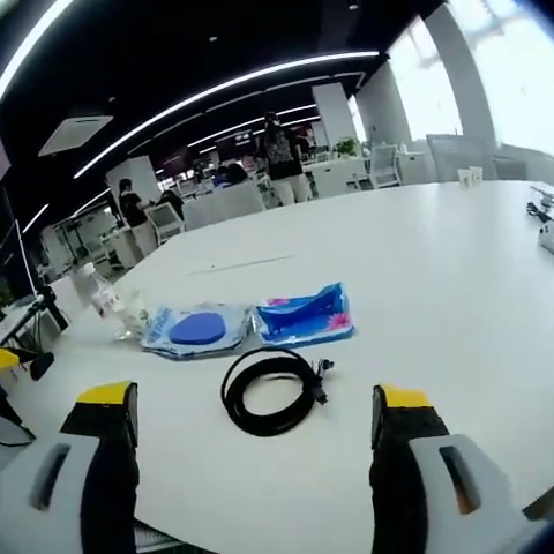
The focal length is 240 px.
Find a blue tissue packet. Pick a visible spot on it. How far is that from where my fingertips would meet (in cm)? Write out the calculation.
Where the fingertips would meet: pixel (272, 380), depth ≈ 12.8 cm
Blue tissue packet: pixel (319, 317), depth ≈ 33.9 cm
Ahead = object depth − fingertip depth = 33.9 − 12.8 = 21.1 cm
Right of the fingertips ≈ 8.5 cm
Down from the fingertips ≈ -0.2 cm
Distance = √(ahead² + right² + down²) = √(21.1² + 8.5² + (-0.2)²) = 22.7 cm
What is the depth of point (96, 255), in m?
4.050
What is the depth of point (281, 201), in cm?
285.0
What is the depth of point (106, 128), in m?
2.917
